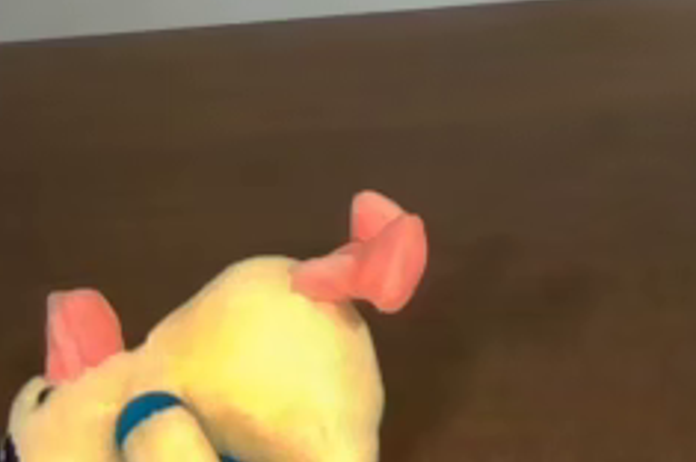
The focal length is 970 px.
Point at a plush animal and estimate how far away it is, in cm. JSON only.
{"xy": [244, 398], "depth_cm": 28.8}
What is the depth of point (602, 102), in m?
0.500
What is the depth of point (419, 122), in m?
0.501
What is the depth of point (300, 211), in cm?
44.4
